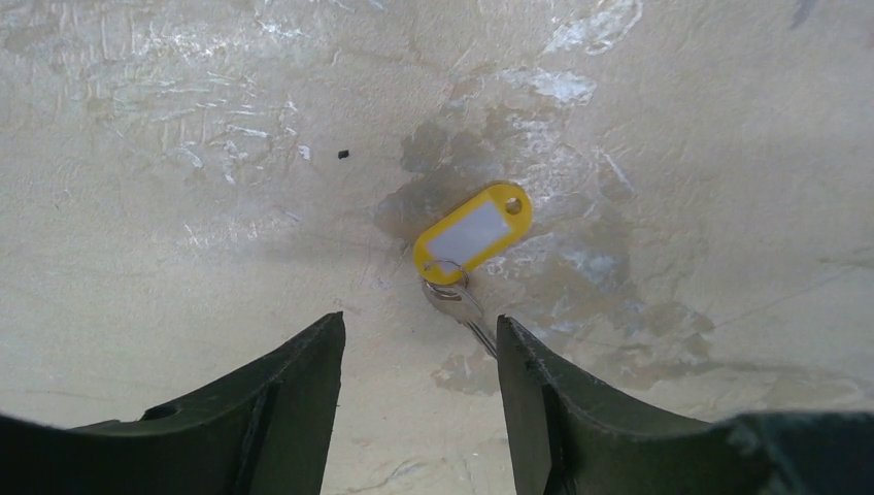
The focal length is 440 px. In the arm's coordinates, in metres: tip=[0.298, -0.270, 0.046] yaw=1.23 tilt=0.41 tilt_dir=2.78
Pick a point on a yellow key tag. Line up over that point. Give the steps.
Yellow key tag: pixel (477, 231)
Going straight down, the gripper lands at: (422, 281)
Error right in the picture: about 0.020 m
Error up in the picture: about 0.021 m
Picture right, in the arm's axes = (cos(yaw), sin(yaw)) = (cos(1.23), sin(1.23)) = (0.334, 0.942)
Picture up, in the arm's axes = (-sin(yaw), cos(yaw)) = (-0.942, 0.334)
Move = error right * picture right + error up * picture up = 0.020 * (0.334, 0.942) + 0.021 * (-0.942, 0.334) = (-0.013, 0.026) m
Target = tip + move = (0.298, -0.270) + (-0.013, 0.026) = (0.285, -0.244) m
Distance to move = sqrt((-0.013)^2 + 0.026^2) = 0.029 m
Already lined up (within 0.02 m)? 0.029 >= 0.02, so no
